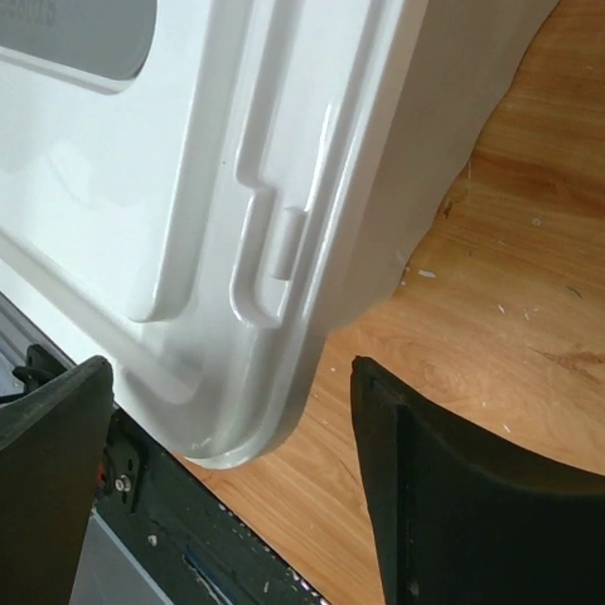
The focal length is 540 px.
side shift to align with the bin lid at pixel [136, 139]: 2.6 centimetres left
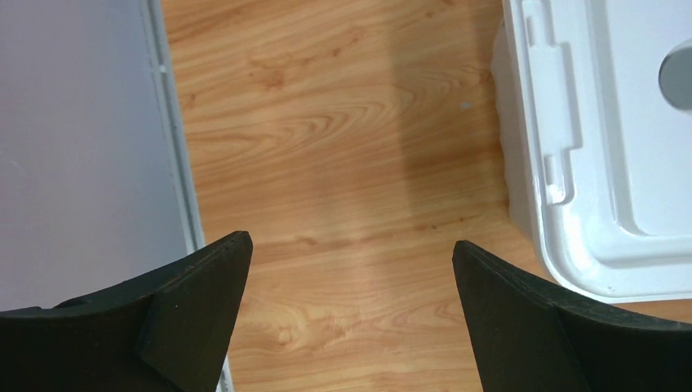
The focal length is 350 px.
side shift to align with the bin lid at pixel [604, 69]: 12.4 centimetres right
